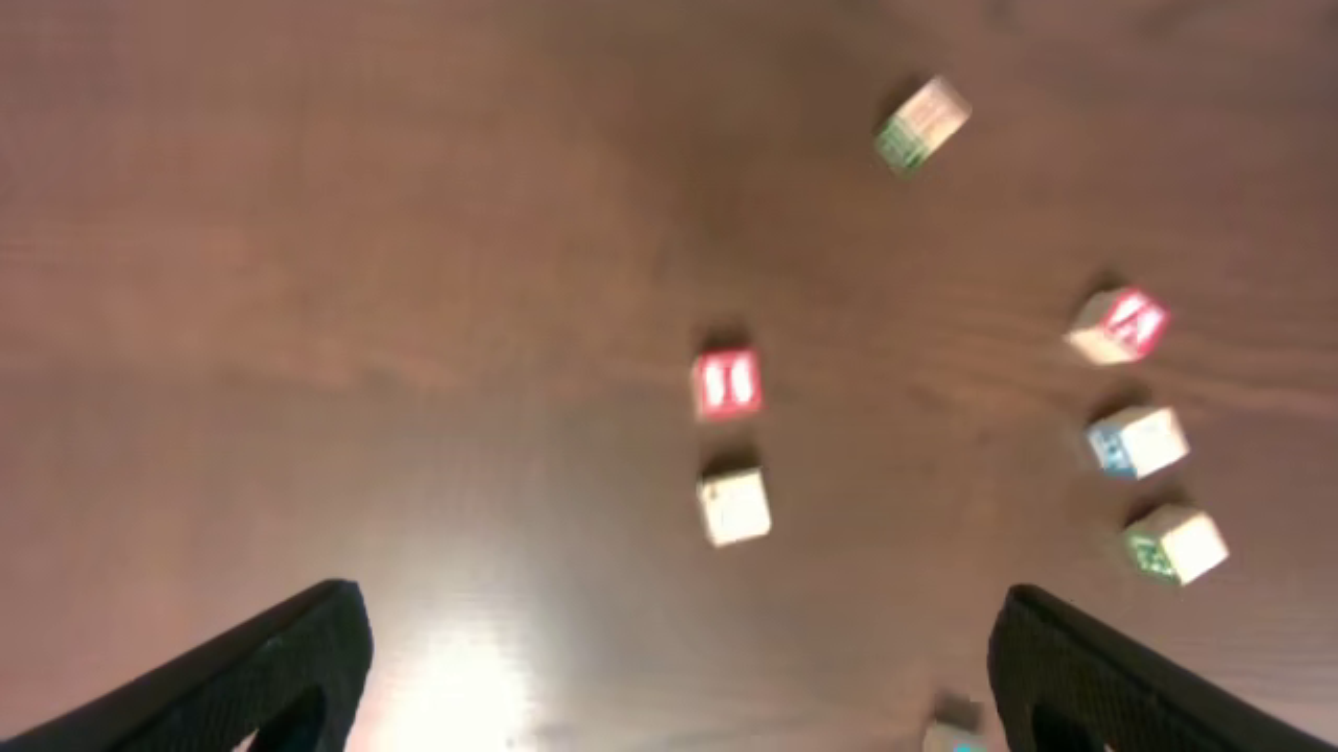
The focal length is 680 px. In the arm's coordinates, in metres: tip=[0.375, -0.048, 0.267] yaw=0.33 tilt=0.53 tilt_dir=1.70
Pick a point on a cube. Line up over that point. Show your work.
Cube: at (1173, 539)
Going straight down, the gripper lands at: (614, 468)
Gap right in the picture ≈ 0.307 m
Gap up in the picture ≈ -0.038 m
Picture right, in the arm's axes = (cos(yaw), sin(yaw)) = (cos(0.33), sin(0.33)) = (0.946, 0.324)
Picture up, in the arm's axes = (-sin(yaw), cos(yaw)) = (-0.324, 0.946)
Move = gap right × picture right + gap up × picture up = 0.307 × (0.946, 0.324) + (-0.038) × (-0.324, 0.946) = (0.303, 0.064) m
Goal = tip + move = (0.375, -0.048) + (0.303, 0.064) = (0.678, 0.016) m
Distance to move = √(0.303² + 0.064²) = 0.310 m
Lined up to begin with (within 0.02 m)? 0.310 ≥ 0.02, so no
